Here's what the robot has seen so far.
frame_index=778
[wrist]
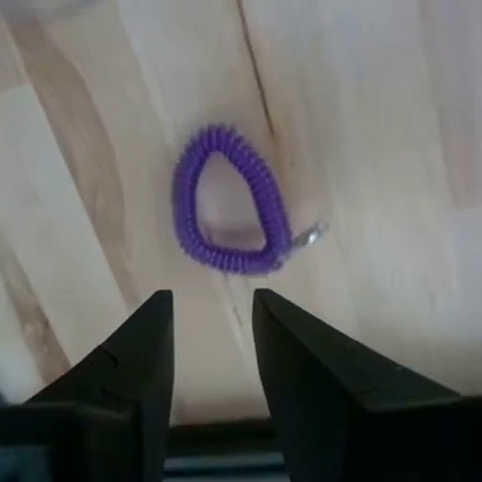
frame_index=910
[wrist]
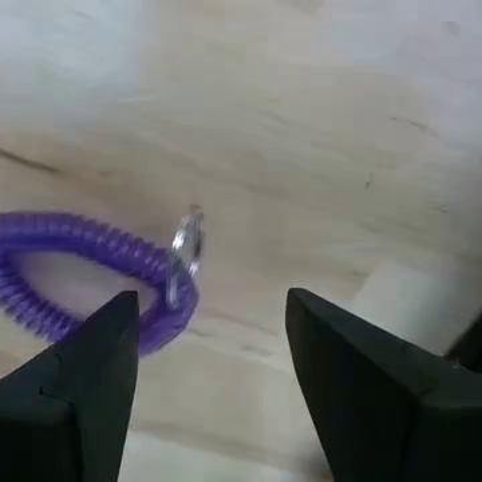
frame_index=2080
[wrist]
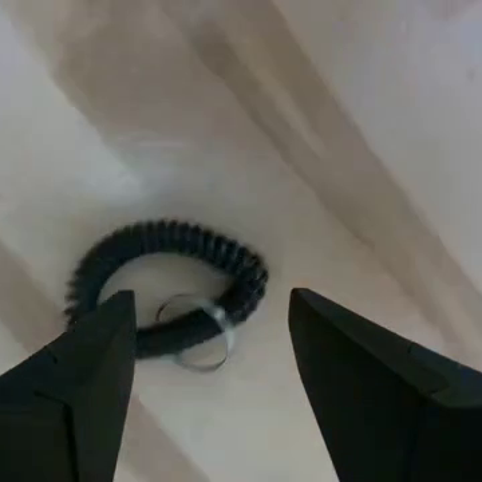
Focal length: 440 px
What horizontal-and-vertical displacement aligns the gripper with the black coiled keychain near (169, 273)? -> 1.4 centimetres to the left, 0.2 centimetres up.
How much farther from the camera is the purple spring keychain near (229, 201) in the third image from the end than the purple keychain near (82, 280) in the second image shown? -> 4.8 centimetres.
